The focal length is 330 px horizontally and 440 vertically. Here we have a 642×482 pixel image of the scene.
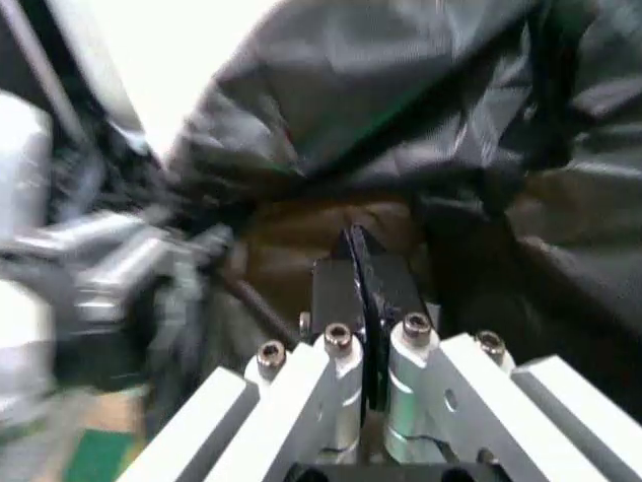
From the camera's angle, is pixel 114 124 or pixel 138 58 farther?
pixel 114 124

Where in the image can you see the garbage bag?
[403, 110]

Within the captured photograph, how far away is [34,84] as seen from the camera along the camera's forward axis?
830 mm

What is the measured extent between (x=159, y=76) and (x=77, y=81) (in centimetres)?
58.3

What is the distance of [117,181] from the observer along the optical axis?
2.969 feet

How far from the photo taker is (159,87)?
553 mm

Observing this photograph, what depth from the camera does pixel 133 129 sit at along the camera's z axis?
3.184 ft

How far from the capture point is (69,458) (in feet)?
1.82

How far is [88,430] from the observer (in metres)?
0.57

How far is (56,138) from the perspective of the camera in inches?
35.54

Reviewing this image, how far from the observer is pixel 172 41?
48.9cm

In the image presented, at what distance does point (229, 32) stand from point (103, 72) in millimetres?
632

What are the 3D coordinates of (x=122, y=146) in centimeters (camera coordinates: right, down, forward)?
(-60.2, -21.4, 98.5)

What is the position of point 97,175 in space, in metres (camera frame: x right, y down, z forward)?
(-0.627, -0.139, 0.911)

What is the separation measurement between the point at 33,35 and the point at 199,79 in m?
0.62

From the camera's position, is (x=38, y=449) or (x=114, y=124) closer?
(x=38, y=449)

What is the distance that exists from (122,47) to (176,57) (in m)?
0.12

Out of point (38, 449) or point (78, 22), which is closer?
point (38, 449)
